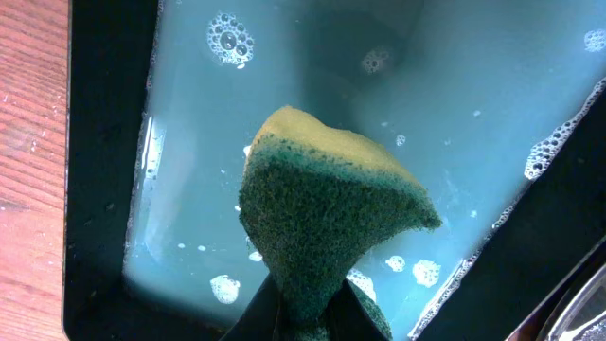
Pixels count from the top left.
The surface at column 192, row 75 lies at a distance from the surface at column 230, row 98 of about 0.7 inches.
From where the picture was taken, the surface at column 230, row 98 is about 5.3 inches away.
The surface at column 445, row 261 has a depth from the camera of 6.2 inches.
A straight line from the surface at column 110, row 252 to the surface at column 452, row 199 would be 6.8 inches long.
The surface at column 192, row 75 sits 5.1 inches from the camera.
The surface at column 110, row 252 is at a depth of 6.2 inches.
